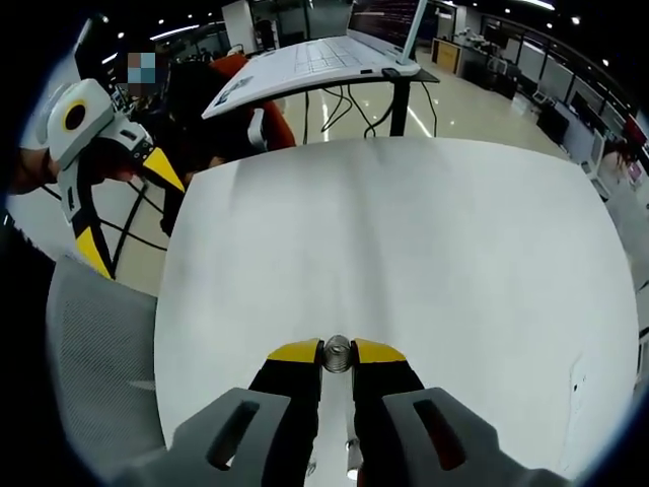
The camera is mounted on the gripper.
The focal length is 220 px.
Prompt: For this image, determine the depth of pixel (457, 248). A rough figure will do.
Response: roughly 9 inches

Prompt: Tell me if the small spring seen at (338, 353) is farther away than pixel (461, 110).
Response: no

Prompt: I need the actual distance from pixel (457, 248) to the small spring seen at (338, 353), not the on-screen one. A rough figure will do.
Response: roughly 8 inches

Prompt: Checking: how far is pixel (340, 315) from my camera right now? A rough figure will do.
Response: roughly 8 inches

